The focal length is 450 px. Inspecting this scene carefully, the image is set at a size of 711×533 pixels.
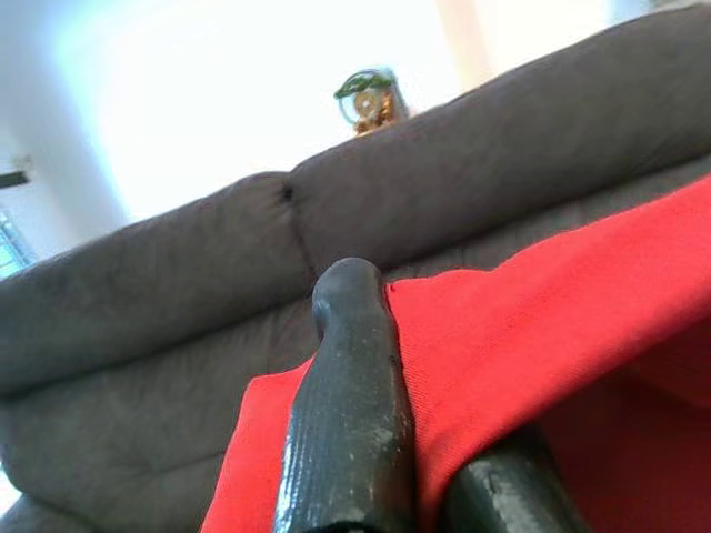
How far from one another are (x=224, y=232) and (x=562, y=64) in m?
0.576

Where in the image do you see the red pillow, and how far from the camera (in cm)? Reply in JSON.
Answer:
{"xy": [523, 343], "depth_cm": 5.7}

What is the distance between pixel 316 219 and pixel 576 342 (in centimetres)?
67.0

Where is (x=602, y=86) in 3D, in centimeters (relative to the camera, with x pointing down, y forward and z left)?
(-25.7, 63.9, -35.2)

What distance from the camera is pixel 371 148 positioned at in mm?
705

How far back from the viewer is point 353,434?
0.051 m

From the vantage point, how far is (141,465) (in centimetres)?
77.6

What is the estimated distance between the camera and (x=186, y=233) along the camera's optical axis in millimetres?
728

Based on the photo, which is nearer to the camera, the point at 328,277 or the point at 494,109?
the point at 328,277

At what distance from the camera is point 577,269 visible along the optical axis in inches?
2.37

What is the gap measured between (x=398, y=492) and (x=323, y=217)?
66.7 cm

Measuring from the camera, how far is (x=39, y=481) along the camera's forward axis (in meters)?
0.799

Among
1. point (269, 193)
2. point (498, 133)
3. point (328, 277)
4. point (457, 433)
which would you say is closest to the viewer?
point (457, 433)

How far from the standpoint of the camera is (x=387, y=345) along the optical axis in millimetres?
62

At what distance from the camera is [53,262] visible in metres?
0.776

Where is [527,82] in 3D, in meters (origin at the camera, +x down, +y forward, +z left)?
(-0.272, 0.666, -0.252)

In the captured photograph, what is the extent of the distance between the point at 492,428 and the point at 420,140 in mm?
665

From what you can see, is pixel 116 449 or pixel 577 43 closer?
pixel 577 43
